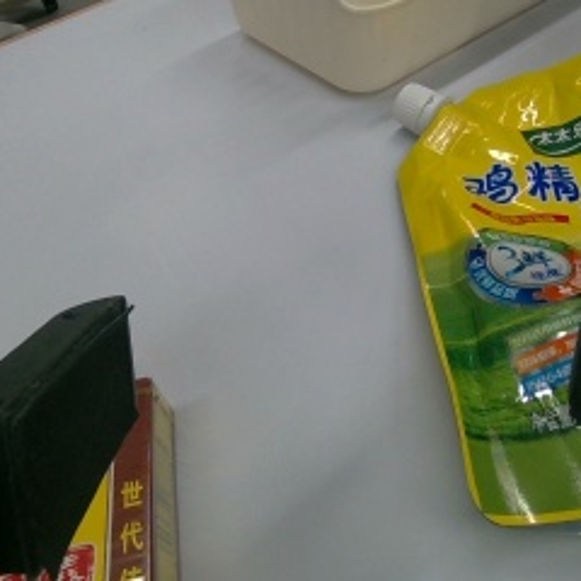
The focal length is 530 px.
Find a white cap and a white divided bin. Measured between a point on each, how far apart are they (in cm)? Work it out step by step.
White cap: at (417, 102), depth ≈ 23.7 cm
White divided bin: at (361, 42), depth ≈ 24.5 cm
Gap in the image plane ≈ 4.0 cm
Depth gap = 24.5 - 23.7 = 0.8 cm
Distance = √(gap in the image plane² + depth gap²) = √(4.0² + 0.8²) = 4.1 cm
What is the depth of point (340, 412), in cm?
17.0
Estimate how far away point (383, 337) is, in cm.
18.5
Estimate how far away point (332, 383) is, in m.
0.177
